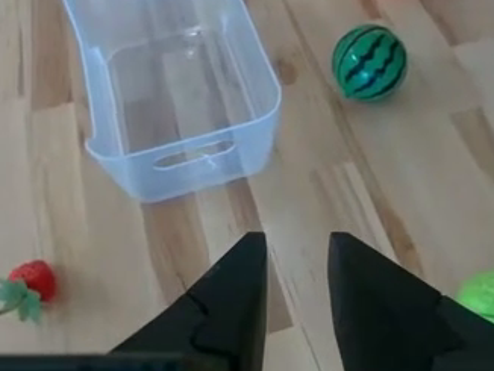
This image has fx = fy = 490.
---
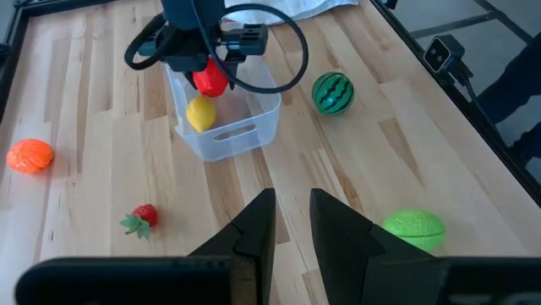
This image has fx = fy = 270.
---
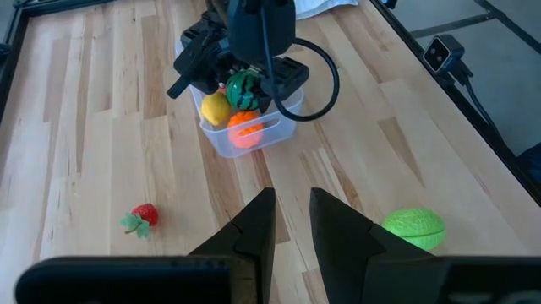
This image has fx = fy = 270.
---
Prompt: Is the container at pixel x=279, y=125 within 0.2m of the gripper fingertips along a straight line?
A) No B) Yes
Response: A

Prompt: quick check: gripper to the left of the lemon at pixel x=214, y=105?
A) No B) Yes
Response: A

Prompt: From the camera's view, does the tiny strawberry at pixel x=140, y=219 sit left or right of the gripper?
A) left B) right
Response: A

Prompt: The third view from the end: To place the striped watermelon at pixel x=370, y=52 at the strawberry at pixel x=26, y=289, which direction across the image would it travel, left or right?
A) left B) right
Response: A

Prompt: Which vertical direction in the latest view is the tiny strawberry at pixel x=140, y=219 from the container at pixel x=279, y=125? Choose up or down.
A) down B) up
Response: A

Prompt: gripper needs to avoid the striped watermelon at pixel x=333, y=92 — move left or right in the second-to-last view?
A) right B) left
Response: B

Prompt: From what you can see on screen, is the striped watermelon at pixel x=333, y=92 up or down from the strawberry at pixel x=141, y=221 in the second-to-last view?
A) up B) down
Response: A

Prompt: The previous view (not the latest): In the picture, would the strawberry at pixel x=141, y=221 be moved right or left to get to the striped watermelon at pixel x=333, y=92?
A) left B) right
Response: B

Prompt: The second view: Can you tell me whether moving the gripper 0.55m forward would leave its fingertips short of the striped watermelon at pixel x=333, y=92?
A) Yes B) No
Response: B

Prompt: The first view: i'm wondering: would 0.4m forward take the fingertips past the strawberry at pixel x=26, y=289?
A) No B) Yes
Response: B

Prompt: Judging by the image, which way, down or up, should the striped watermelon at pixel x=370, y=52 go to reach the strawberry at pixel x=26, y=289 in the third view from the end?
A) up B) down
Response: B

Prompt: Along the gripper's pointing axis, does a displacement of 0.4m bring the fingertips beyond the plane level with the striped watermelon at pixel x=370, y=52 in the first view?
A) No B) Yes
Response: B

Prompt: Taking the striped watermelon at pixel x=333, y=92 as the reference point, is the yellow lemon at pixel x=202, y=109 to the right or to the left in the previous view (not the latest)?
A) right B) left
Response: B

